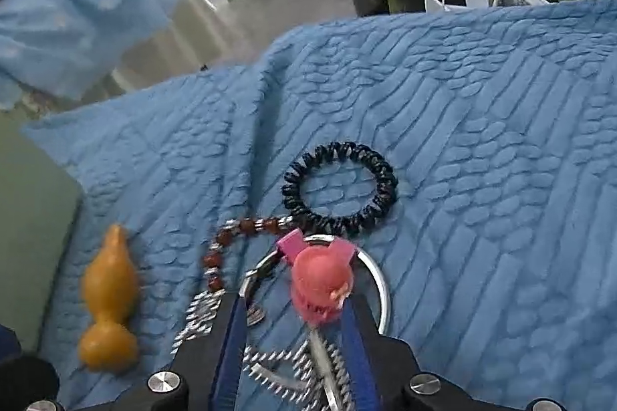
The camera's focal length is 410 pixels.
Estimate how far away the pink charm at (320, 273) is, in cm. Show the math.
Physical size ≈ 2.3 cm
Endpoints: (292, 280), (350, 266)
Apparent size = sqrt((350 - 292)^2 + (280 - 266)^2) = 60 px
Distance = focal length * physical size / apparent size = 410 * 2.3 / 60 = 15.7 cm
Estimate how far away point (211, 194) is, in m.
0.220
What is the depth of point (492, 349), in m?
0.132
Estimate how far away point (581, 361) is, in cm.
11.5
